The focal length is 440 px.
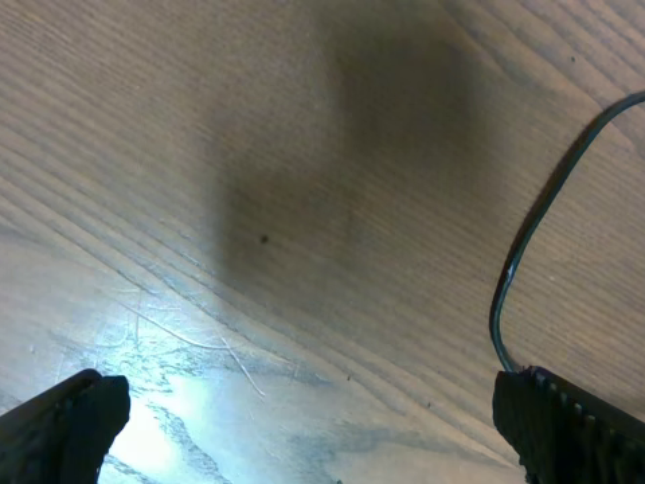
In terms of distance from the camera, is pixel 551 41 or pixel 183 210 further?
pixel 551 41

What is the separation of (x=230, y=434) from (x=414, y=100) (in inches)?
7.27

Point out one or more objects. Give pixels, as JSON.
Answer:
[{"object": "black cable", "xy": [534, 223]}]

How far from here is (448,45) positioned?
0.724 ft

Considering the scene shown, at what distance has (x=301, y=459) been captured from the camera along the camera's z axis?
20.8 centimetres

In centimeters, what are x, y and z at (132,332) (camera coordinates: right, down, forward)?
(-8.7, 4.1, 19.7)

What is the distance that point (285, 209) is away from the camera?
20.7 centimetres

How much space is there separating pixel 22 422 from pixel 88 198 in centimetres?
14.6

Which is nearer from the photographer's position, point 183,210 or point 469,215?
point 183,210

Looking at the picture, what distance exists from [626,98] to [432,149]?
0.378 ft

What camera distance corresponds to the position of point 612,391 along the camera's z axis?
0.235m

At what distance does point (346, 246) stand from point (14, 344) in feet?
0.513

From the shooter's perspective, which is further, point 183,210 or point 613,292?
point 613,292

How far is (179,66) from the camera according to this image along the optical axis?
0.656 feet

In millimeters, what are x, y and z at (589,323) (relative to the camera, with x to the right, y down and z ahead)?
(141, 43, 232)

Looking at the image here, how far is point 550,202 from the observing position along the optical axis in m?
0.229

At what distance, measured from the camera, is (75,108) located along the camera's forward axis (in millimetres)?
193

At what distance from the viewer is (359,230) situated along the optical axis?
21.3 centimetres
